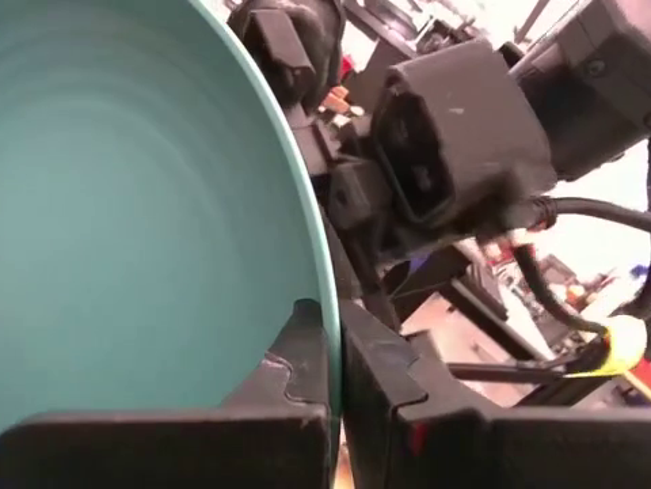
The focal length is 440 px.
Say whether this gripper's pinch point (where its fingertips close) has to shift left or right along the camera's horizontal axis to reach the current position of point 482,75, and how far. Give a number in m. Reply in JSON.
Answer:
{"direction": "right", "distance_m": 0.050}

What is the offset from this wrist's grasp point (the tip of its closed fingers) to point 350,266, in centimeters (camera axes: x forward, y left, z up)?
(7.3, -0.9, 1.1)

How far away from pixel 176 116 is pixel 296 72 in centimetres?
6.9

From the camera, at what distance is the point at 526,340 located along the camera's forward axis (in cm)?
125.8

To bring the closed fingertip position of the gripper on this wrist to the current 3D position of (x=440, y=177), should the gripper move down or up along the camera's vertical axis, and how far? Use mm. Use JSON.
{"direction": "up", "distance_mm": 42}

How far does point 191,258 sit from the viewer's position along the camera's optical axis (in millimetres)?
138

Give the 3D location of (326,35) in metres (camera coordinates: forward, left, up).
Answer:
(0.215, 0.000, 0.101)

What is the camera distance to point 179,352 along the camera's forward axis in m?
0.14

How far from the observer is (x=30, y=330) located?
15.1 cm

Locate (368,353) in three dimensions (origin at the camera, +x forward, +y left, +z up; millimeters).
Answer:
(77, -7, -19)

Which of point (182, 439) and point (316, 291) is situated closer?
point (182, 439)

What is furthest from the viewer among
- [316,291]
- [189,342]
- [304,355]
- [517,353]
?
[517,353]

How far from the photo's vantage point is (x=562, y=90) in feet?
0.54

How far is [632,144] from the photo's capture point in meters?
0.17

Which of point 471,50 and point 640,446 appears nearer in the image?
point 640,446

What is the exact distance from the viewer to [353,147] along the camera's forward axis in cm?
18.3

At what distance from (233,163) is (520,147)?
9.0cm

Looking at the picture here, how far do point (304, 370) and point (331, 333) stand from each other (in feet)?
0.06

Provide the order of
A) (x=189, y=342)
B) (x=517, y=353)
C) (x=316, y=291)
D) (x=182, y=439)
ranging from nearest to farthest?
(x=182, y=439), (x=316, y=291), (x=189, y=342), (x=517, y=353)

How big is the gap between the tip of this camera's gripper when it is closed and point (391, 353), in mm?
34

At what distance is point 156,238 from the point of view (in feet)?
0.47

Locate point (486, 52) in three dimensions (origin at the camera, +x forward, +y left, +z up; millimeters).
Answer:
(153, -54, 64)

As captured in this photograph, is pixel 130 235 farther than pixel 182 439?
Yes

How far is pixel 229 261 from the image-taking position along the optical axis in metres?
0.13

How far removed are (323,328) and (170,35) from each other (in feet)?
0.31

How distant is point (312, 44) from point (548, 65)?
10.0cm

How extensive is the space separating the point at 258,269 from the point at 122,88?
0.07m
